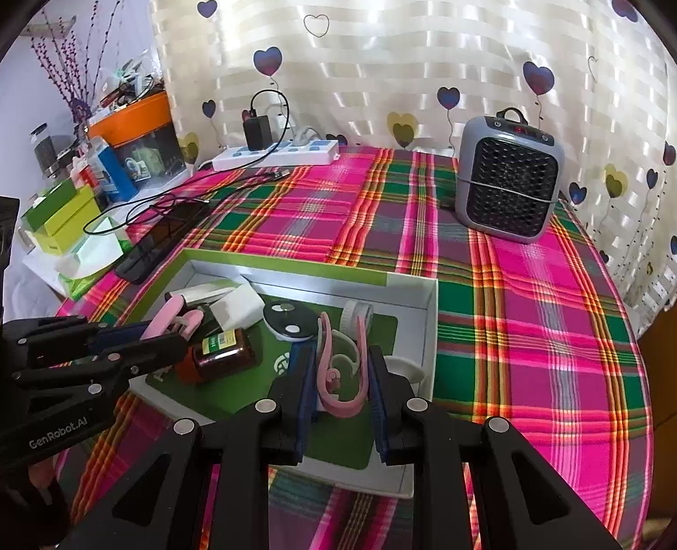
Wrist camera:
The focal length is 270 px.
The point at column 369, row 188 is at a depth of 0.365m.
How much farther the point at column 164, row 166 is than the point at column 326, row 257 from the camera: 0.218m.
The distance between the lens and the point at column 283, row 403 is 0.078m.
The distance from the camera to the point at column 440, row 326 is 0.198m.
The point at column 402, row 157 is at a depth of 0.454m.
